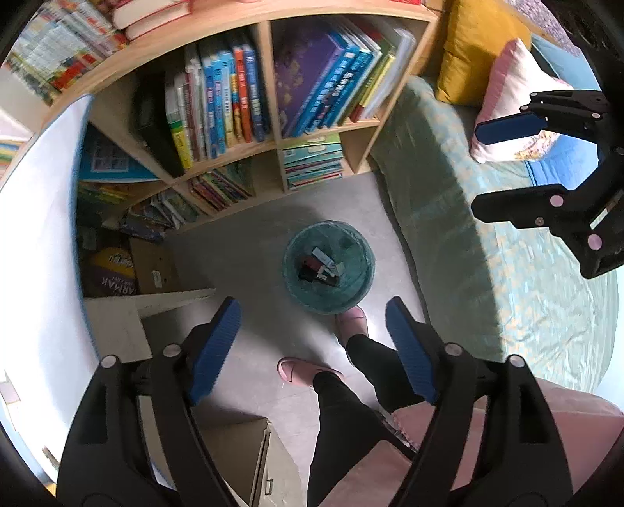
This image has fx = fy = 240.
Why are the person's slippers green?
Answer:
They aren't green; they're pink.
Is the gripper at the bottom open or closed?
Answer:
The gripper is open.
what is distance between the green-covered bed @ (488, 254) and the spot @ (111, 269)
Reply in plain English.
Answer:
~959 millimetres
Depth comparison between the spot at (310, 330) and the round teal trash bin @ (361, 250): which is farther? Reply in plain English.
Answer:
The spot at (310, 330) is deeper.
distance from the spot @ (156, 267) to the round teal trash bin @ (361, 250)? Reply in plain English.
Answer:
~643 millimetres
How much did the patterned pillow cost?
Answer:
Can't tell from the photo.
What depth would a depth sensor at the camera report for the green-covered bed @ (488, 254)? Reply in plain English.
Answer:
Estimated at 468 millimetres.
